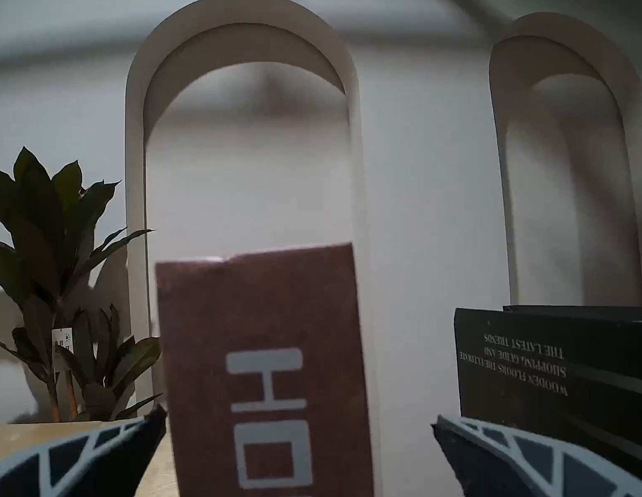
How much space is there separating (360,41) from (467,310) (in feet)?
4.83

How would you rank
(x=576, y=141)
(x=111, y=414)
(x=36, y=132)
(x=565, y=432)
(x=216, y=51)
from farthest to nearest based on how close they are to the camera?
(x=576, y=141) > (x=216, y=51) > (x=36, y=132) > (x=111, y=414) > (x=565, y=432)

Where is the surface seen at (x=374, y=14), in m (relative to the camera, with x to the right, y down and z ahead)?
(0.195, -0.855, 1.498)

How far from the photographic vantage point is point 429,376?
4.377 ft

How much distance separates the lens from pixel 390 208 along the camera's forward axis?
4.598 ft

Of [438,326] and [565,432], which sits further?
[438,326]

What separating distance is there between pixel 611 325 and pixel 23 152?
4.107 feet

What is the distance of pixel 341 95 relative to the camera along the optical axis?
1637mm

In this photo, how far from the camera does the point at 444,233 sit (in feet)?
4.62

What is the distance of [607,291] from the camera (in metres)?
1.66

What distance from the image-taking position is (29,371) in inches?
46.85

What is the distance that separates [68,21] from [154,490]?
5.202 feet

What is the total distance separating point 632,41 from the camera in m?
1.64

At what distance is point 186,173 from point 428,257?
3.077 feet

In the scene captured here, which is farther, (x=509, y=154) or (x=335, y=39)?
(x=509, y=154)

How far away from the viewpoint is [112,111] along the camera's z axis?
134.1 centimetres

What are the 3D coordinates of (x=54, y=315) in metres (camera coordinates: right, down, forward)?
(-0.789, 0.184, 1.115)

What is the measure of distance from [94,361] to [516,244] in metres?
1.61

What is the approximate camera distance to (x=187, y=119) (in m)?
1.56

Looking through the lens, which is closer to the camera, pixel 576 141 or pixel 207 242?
pixel 207 242

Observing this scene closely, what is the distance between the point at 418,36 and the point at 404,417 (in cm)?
135.5

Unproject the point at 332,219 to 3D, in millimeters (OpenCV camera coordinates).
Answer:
(45, -116, 1565)

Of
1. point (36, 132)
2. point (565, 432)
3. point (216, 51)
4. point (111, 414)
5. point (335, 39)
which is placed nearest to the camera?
point (565, 432)
